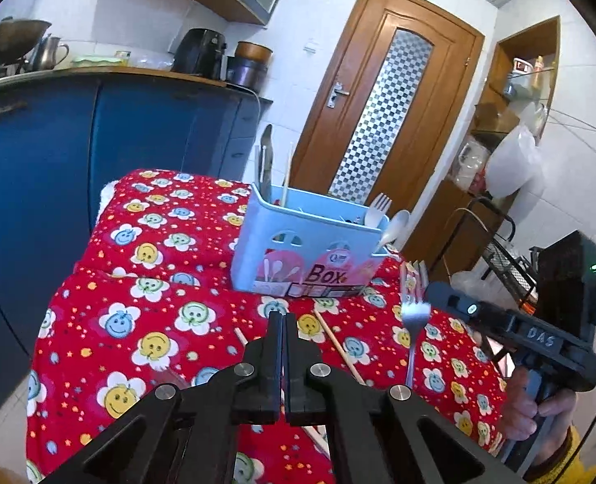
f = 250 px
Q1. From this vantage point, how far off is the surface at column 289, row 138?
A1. 1559 mm.

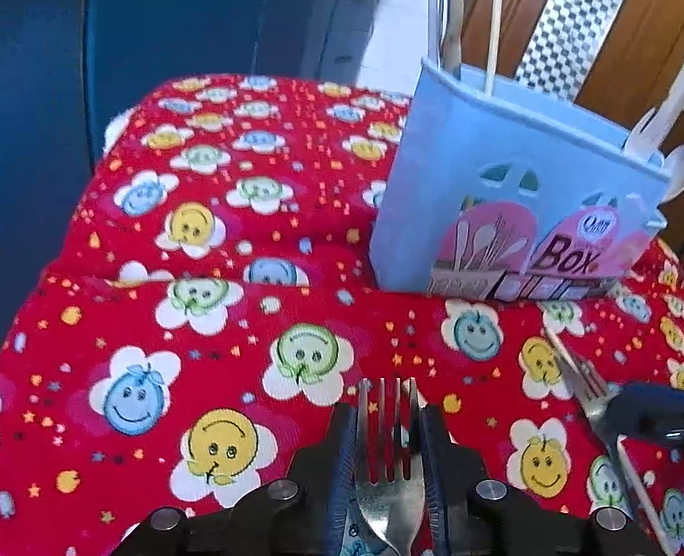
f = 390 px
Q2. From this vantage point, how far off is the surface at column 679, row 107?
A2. 929 mm.

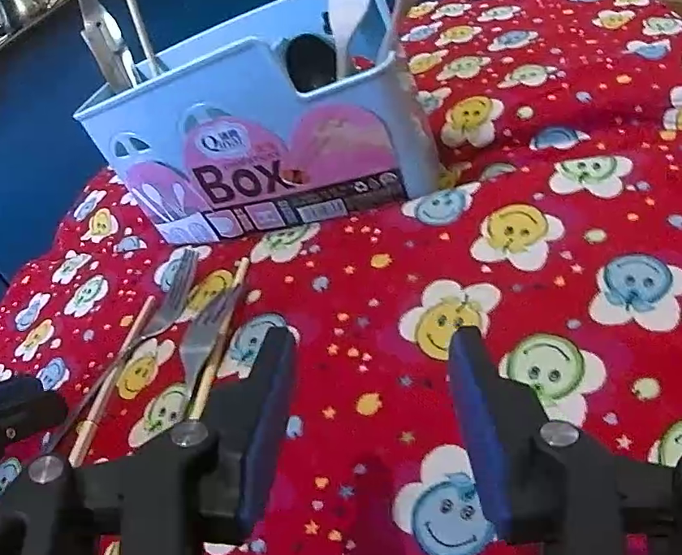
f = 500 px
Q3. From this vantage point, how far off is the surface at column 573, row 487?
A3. 66 mm.

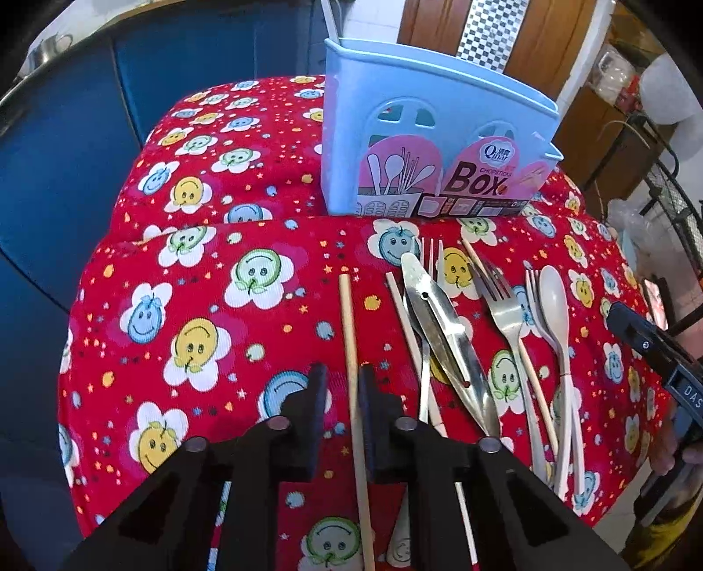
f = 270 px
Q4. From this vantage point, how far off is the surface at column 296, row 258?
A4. 152 mm.

